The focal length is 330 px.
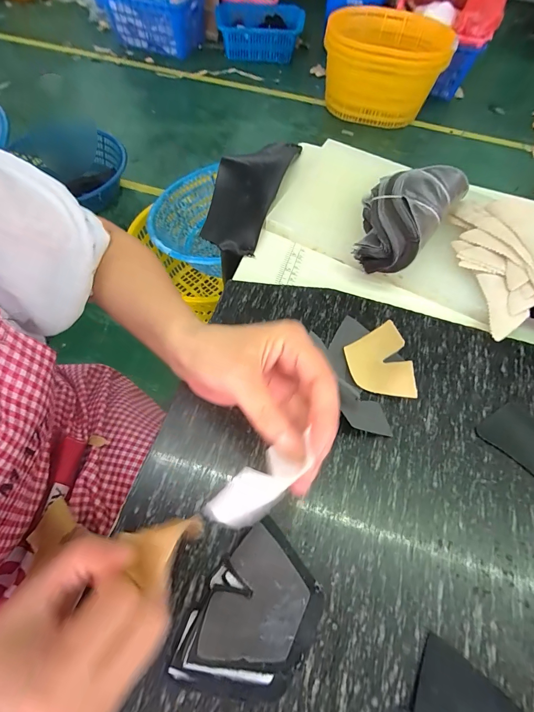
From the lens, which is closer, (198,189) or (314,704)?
(314,704)

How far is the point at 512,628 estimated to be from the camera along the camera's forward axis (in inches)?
9.46

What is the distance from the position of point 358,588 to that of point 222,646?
102 millimetres

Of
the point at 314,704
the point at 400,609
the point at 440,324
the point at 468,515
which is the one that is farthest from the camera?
the point at 440,324

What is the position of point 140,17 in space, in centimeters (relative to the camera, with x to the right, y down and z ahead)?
(-75.2, -201.3, 198.6)

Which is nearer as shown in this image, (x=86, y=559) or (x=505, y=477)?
(x=86, y=559)

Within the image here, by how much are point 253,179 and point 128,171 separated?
4.821 feet

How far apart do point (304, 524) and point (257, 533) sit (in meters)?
0.04

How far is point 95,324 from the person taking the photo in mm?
1216

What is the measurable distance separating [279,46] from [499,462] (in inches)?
107.80

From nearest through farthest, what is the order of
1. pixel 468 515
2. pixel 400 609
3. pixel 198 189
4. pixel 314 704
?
pixel 314 704 < pixel 400 609 < pixel 468 515 < pixel 198 189

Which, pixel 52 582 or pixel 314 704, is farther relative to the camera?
pixel 314 704

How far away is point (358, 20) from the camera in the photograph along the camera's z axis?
1865mm

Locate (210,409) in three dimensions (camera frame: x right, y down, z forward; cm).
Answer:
(-5.2, 4.9, 30.5)

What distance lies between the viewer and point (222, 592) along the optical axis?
0.762ft

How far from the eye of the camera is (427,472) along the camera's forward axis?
28.8cm

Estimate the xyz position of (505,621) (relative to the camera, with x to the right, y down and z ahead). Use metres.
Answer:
(0.173, 0.192, 0.242)

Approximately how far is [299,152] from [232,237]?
212 mm

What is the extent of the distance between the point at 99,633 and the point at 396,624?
19.7 centimetres

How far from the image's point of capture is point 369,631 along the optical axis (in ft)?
0.77

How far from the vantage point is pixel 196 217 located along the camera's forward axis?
1189 mm

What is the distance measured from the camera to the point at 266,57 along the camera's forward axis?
2173mm

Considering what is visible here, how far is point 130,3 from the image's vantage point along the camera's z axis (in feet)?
6.38
